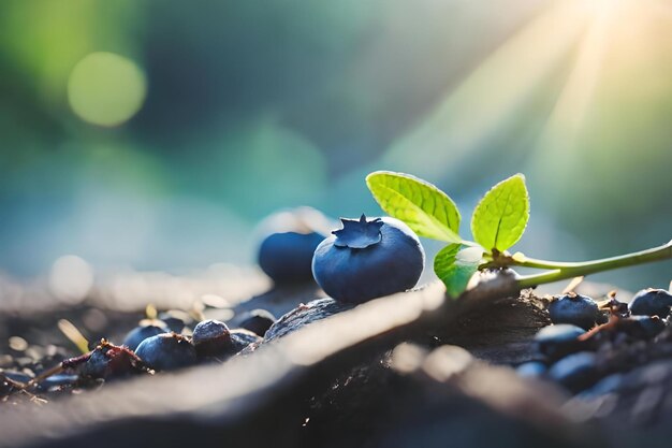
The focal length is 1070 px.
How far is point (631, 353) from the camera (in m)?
0.11
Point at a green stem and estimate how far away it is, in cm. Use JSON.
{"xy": [588, 265], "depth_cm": 13.8}
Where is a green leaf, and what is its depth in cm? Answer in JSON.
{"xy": [417, 204], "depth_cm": 14.3}
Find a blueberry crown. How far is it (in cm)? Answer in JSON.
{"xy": [359, 233], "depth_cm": 14.8}
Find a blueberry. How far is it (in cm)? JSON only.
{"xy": [368, 260], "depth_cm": 14.5}
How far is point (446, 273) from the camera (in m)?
0.13
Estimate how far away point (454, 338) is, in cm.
13.7
